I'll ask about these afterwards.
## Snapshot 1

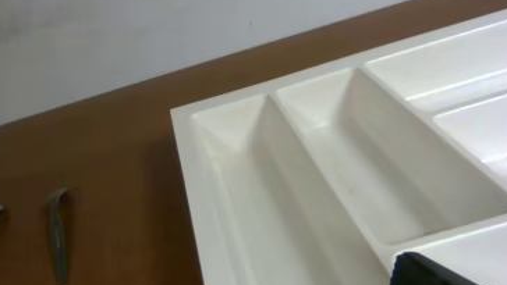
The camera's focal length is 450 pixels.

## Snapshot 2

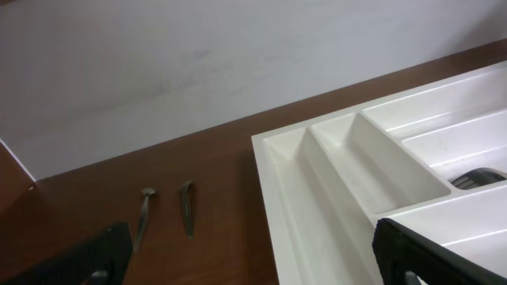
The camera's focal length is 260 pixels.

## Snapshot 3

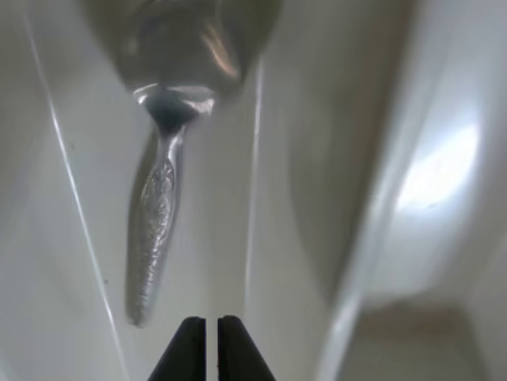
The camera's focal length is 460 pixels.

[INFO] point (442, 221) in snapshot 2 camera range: 9.2 inches
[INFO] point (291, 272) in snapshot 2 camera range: 8.5 inches
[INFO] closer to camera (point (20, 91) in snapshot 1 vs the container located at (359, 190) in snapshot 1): the container located at (359, 190) in snapshot 1
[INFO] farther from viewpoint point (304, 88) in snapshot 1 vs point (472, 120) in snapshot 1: point (304, 88) in snapshot 1
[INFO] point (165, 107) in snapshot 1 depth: 21.6 inches
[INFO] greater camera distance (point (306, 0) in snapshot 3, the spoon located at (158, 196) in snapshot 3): the spoon located at (158, 196) in snapshot 3
